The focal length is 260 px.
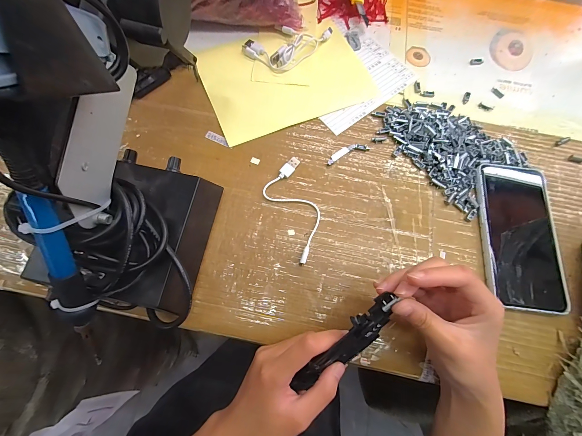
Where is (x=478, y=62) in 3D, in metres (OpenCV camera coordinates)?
(0.270, -0.224, 0.378)

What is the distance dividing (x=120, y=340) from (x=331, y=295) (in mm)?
547

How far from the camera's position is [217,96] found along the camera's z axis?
347 millimetres

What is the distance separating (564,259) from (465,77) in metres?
0.264

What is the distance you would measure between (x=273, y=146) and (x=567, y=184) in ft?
1.198

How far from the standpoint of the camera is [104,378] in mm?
539

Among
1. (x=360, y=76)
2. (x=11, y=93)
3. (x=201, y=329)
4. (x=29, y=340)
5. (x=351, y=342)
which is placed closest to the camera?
(x=11, y=93)

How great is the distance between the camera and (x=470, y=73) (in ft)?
1.232

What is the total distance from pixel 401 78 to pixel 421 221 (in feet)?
0.683

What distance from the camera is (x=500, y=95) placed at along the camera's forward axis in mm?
362

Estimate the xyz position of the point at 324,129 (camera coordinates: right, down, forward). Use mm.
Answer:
(43, -114, 339)

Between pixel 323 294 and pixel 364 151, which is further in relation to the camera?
pixel 364 151

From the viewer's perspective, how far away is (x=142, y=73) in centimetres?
34.5

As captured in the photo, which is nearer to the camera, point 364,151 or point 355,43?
point 364,151

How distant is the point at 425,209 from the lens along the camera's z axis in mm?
309

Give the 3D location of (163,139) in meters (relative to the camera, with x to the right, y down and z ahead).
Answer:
(-0.158, -0.097, 0.325)

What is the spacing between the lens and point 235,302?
27.1 cm

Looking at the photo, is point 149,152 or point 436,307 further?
point 149,152

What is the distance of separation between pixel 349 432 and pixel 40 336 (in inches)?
38.13

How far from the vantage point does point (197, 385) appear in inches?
17.42

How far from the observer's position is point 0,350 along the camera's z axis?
369mm

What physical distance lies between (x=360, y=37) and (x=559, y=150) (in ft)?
1.006

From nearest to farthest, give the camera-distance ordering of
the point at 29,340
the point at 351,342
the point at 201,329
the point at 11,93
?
1. the point at 11,93
2. the point at 351,342
3. the point at 201,329
4. the point at 29,340
